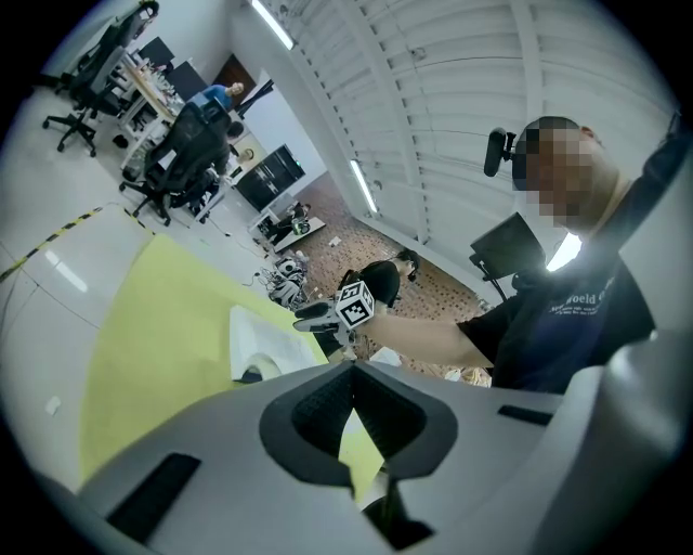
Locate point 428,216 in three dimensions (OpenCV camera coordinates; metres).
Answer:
(1.477, -1.188, 2.780)

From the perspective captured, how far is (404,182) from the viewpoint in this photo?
2.583 m

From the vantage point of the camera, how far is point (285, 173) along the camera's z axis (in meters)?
6.445

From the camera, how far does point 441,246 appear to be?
3.040 metres

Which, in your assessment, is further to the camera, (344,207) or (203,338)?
(344,207)

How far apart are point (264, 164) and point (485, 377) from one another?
929.9 centimetres

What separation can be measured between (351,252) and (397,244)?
1.147m

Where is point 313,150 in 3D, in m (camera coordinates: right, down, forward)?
(-1.667, -5.999, 6.315)

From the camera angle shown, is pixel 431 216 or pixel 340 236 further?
pixel 340 236

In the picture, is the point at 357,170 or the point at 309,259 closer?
the point at 357,170

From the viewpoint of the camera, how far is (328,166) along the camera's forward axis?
11.164 feet

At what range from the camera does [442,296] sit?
8.324 feet

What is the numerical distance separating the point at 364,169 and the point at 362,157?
304mm

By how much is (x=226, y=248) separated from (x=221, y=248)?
145 millimetres

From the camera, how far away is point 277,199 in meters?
6.896

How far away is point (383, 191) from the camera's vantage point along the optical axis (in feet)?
10.981

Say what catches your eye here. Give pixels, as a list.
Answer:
- book (260, 336)

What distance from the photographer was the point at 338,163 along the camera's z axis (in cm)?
332.7
